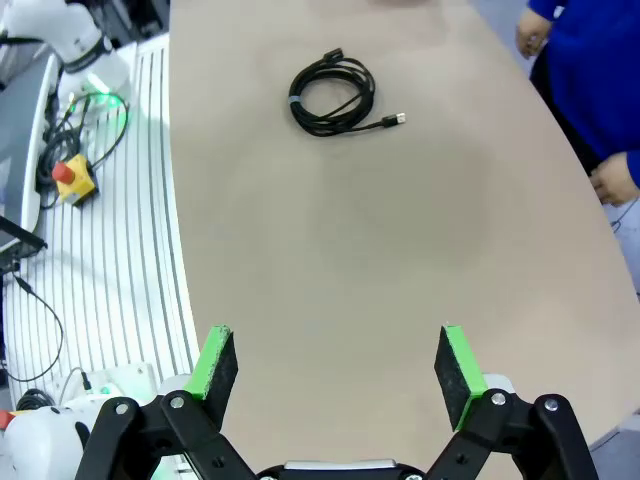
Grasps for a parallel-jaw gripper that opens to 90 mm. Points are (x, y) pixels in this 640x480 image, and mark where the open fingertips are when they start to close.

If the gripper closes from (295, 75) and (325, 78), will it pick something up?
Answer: No

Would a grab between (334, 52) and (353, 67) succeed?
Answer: No

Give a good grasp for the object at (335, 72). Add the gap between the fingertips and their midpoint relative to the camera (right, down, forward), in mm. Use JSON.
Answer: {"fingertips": [[350, 94], [381, 94]], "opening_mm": 46, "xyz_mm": [65, -229, 495]}

